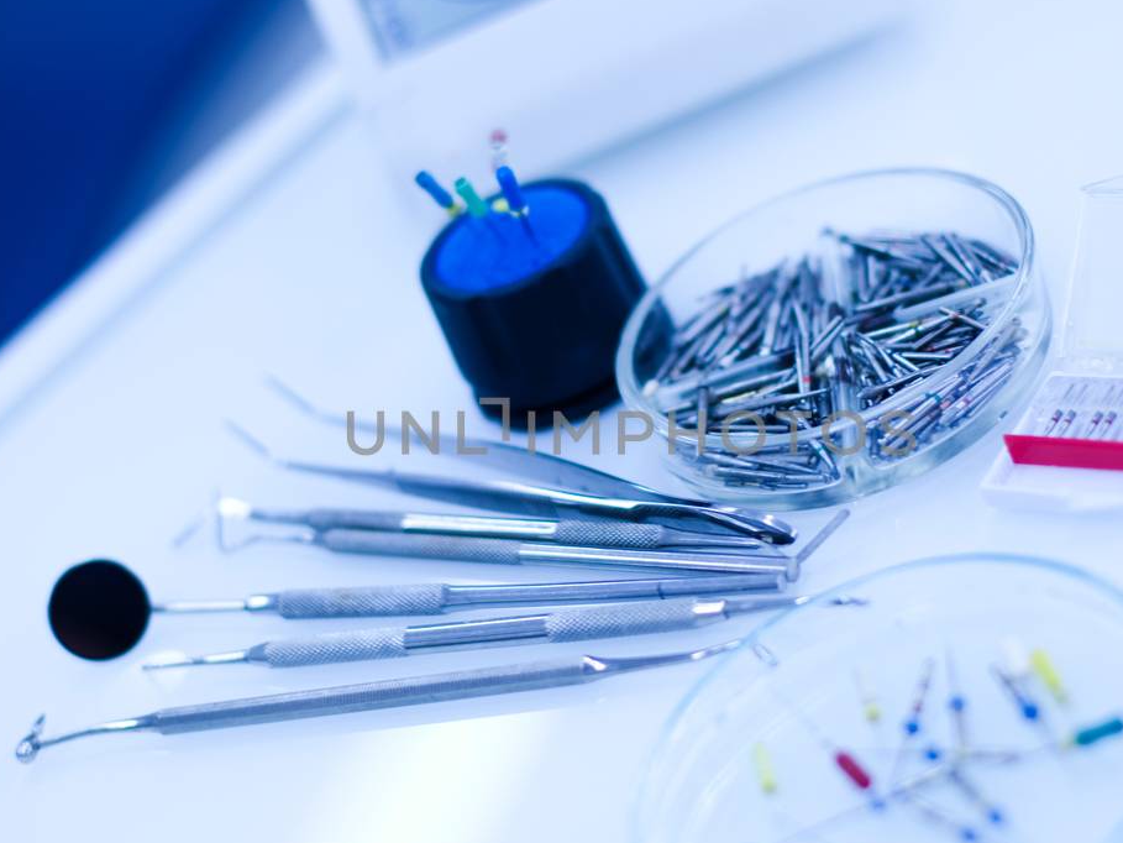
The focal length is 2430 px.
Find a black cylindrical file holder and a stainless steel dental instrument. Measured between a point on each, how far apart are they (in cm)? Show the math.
Black cylindrical file holder: pixel (534, 298), depth ≈ 53.5 cm
Stainless steel dental instrument: pixel (127, 605), depth ≈ 53.3 cm
Difference in the image plane ≈ 11.2 cm
Depth difference = 53.5 - 53.3 = 0.2 cm
Straight-line distance = √(difference in the image plane² + depth difference²) = √(11.2² + 0.2²) = 11.2 cm
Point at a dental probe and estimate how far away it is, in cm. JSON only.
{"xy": [371, 694], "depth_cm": 49.3}
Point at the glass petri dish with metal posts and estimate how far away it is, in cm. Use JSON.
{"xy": [912, 781], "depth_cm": 44.6}
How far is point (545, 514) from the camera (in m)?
0.524
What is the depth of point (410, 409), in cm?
58.1
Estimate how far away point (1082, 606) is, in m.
0.461
